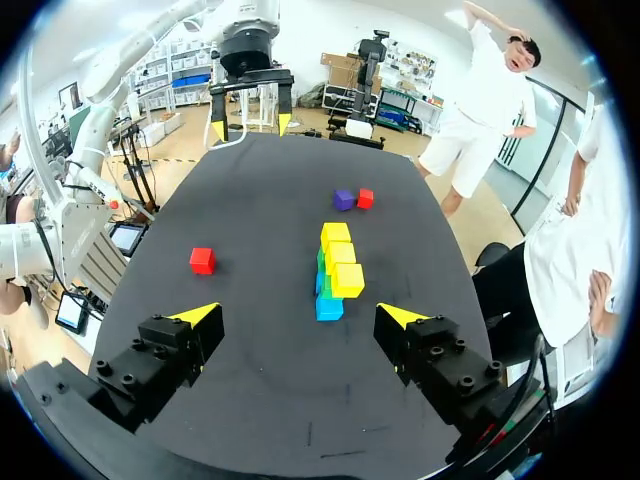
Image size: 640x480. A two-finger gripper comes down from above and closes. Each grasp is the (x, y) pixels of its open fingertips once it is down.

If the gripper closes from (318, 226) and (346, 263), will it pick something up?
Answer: No

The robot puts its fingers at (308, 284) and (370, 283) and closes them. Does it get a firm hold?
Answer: Yes

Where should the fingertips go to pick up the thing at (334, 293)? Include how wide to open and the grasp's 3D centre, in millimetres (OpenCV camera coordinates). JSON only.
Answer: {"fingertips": [[309, 278], [359, 258]], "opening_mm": 77, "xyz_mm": [38, 45, 266]}

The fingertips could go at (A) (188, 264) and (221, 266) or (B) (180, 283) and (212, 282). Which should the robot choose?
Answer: A

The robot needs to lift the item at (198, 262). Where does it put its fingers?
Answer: [[183, 262], [227, 266]]

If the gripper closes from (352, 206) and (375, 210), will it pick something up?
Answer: No

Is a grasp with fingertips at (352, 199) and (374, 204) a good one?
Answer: Yes

